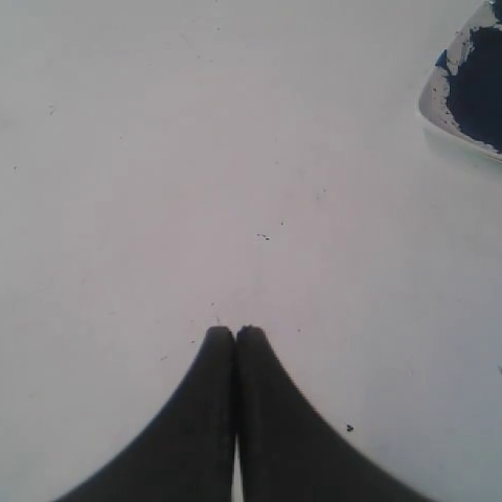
horizontal and vertical gripper correction for the dish at [438, 105] (centimeters; positive means right and down): +15.3, -2.3
end effector to the dish at [438, 105] axial (centimeters): 28.5
